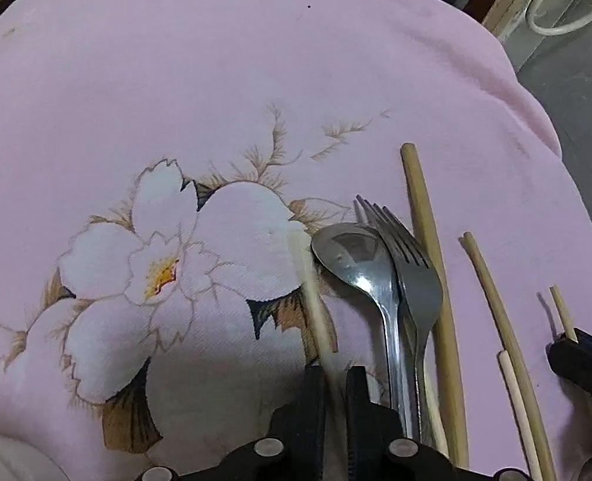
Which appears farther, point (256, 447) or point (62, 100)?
point (62, 100)

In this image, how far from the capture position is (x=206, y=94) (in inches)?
6.77

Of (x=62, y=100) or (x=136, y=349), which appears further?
(x=62, y=100)

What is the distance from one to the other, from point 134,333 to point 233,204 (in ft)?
0.207

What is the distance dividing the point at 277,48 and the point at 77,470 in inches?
9.24

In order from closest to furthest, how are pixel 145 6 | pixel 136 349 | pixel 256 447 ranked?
pixel 256 447 → pixel 136 349 → pixel 145 6

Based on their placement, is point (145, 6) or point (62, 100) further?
point (145, 6)

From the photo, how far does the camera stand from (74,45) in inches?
6.98

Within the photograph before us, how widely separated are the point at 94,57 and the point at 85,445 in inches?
8.04

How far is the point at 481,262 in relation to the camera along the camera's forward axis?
15.4 cm

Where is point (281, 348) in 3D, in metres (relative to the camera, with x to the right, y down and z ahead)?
(-0.005, 0.037, 0.120)

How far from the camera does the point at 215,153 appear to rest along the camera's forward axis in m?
0.155

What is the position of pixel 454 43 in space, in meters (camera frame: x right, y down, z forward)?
(0.128, -0.173, 0.252)

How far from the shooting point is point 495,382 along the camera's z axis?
0.128 metres

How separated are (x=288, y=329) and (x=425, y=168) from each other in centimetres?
11.6

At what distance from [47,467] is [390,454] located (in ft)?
0.359

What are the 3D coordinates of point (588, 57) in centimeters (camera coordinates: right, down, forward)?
(63.2, -45.0, 52.9)

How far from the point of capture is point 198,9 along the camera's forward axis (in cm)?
21.2

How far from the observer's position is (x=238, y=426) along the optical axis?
0.103 m

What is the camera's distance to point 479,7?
0.687m

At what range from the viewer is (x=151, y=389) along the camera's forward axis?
10.3 cm

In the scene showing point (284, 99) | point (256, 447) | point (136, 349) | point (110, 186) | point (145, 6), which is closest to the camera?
point (256, 447)
